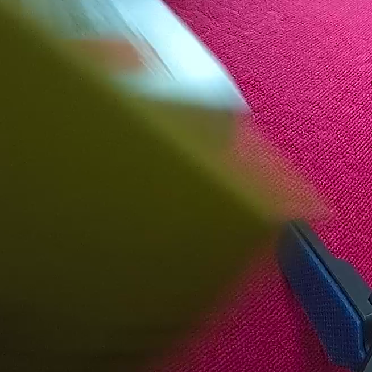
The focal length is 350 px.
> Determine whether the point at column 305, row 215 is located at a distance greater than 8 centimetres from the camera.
yes
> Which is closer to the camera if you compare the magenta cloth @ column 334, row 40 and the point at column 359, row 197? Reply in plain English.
Looking at the magenta cloth @ column 334, row 40 and the point at column 359, row 197, what sits nearer the lens is the point at column 359, row 197.
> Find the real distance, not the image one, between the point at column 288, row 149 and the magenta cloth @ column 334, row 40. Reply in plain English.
In the real scene, the point at column 288, row 149 and the magenta cloth @ column 334, row 40 are separated by 9.1 centimetres, point to point.
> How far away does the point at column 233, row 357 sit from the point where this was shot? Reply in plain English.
Measured from the camera, the point at column 233, row 357 is 10.1 centimetres away.
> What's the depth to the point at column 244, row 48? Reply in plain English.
The range from the camera to the point at column 244, row 48 is 16.5 centimetres.
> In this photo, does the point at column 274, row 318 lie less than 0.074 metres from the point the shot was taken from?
no
